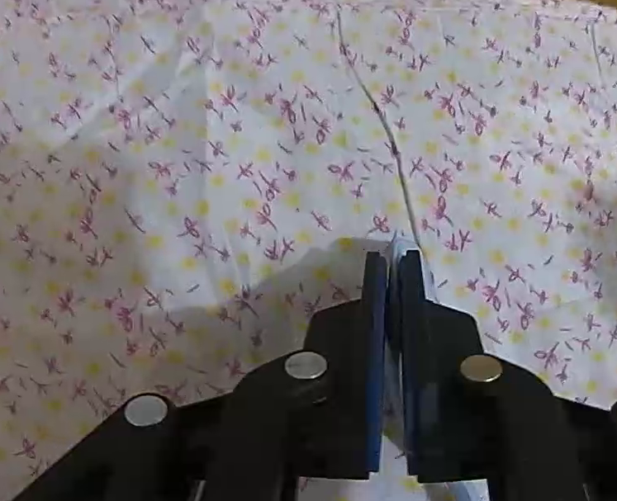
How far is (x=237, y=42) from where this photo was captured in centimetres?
17.3

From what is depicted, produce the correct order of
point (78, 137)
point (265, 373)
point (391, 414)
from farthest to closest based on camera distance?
point (78, 137) > point (391, 414) > point (265, 373)

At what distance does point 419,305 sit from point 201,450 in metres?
0.05

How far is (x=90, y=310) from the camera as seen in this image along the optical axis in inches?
5.72

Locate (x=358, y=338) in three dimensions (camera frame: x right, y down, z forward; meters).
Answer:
(0.009, 0.017, 0.097)

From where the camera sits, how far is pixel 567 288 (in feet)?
0.51

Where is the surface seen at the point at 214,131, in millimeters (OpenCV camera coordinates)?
(-32, -38, 163)

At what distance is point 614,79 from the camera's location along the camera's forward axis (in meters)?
0.18

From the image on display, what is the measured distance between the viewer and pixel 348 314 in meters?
0.10

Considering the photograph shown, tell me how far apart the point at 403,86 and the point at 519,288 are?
81 millimetres

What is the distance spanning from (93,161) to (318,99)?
0.08 metres

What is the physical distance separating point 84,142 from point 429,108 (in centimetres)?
12.1

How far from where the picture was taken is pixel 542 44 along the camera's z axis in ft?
0.60

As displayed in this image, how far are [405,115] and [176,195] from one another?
8.2 centimetres

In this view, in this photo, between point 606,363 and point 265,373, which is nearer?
point 265,373

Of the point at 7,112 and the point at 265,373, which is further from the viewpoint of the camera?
the point at 7,112

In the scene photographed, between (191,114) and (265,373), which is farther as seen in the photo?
(191,114)

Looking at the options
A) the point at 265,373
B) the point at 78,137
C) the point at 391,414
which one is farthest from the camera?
the point at 78,137

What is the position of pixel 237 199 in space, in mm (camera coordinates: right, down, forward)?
(-22, -15, 157)

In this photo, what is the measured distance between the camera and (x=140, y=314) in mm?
146

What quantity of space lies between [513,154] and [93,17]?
0.552 feet

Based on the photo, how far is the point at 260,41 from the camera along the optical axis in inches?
6.85

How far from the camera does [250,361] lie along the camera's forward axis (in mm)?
144
